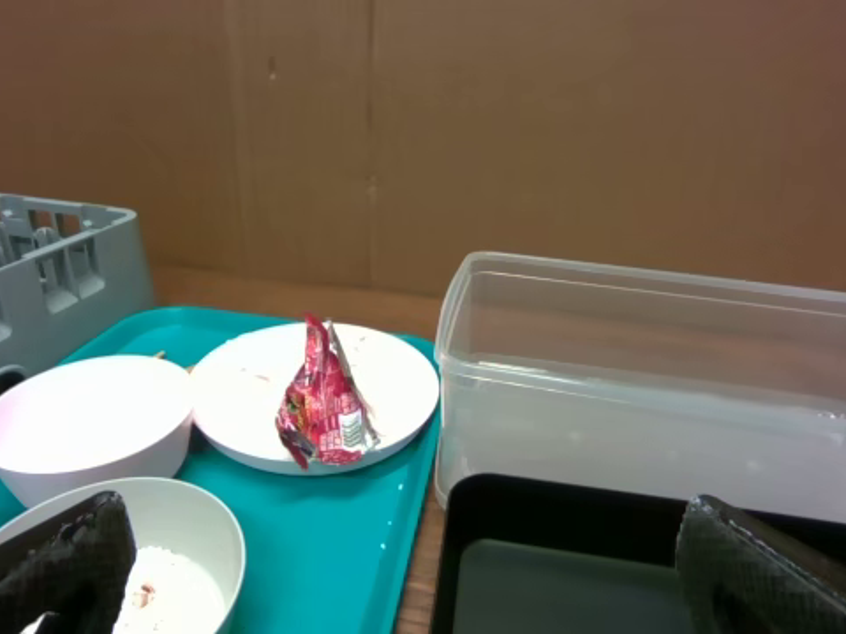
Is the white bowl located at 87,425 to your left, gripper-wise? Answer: yes
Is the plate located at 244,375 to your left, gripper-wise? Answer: yes
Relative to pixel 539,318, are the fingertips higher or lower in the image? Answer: lower
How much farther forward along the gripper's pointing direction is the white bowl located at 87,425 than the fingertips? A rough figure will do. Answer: around 0.24 m
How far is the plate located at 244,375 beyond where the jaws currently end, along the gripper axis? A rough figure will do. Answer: around 0.31 m
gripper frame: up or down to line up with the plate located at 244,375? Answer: down
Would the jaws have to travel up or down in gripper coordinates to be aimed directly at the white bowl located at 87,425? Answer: down
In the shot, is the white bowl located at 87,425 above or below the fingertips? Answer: above
